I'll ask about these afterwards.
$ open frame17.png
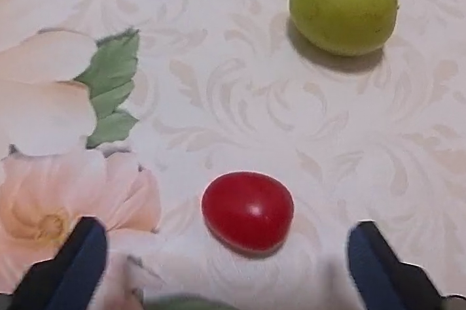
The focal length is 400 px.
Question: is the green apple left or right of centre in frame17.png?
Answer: right

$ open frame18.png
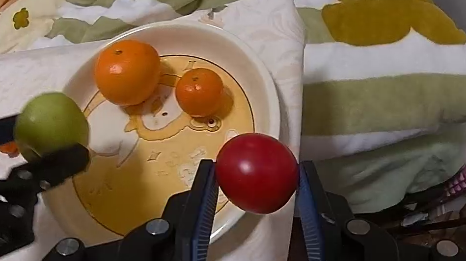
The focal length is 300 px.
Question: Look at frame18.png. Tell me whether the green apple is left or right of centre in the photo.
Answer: left

